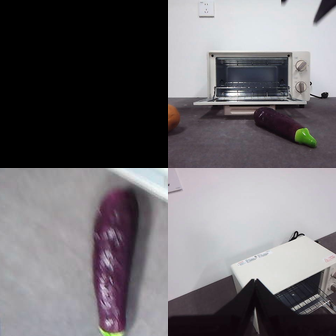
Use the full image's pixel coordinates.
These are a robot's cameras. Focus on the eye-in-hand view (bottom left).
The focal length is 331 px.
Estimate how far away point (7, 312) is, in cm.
38.2
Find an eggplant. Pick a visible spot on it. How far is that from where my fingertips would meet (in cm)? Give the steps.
Where the fingertips would meet: at (116, 321), depth ≈ 13.4 cm
Eggplant: at (115, 267), depth ≈ 32.0 cm
Ahead = object depth - fingertip depth = 32.0 - 13.4 = 18.6 cm
Right of the fingertips ≈ -0.2 cm
Down from the fingertips ≈ -1.7 cm
Distance = √(ahead² + right² + down²) = √(18.6² + (-0.2)² + (-1.7)²) = 18.7 cm
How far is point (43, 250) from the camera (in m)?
0.38
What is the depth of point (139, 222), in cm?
35.8
